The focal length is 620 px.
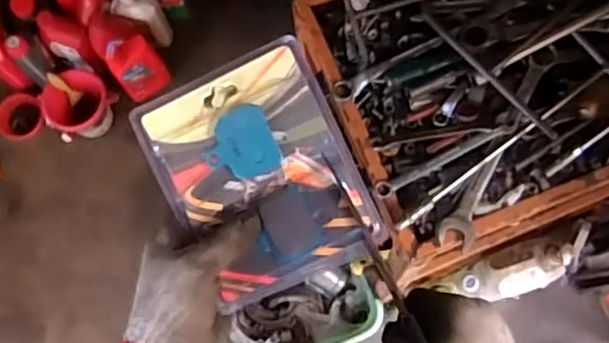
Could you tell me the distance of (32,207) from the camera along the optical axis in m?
1.573

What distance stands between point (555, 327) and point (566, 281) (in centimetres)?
11.5

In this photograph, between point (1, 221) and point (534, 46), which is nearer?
point (534, 46)

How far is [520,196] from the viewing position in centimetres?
71.3

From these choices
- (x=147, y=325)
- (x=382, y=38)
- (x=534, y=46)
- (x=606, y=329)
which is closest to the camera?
(x=147, y=325)

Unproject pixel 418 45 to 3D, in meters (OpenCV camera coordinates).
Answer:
(0.137, -0.152, 0.751)

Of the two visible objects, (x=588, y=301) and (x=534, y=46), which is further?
(x=588, y=301)

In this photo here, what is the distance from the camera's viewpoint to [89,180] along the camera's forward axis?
157.4cm

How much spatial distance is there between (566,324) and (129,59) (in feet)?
3.988

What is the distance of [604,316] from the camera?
4.738ft

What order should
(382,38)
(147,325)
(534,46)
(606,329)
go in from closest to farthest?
(147,325), (534,46), (382,38), (606,329)

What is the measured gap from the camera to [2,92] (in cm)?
172.7

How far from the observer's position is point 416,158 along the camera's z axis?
72.7 cm

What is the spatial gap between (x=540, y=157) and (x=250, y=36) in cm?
120.4

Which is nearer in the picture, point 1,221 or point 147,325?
point 147,325

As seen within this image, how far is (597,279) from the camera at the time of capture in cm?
139.5

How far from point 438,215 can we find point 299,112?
310 mm

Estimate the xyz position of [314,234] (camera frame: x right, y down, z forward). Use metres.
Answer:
(0.007, 0.046, 0.453)

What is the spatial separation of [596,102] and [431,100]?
182 mm

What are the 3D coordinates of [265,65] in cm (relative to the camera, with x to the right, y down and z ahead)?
(-2.8, -7.8, 45.9)

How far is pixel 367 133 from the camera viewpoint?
0.740m

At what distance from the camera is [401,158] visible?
72.9cm

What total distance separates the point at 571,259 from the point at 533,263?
6.9cm
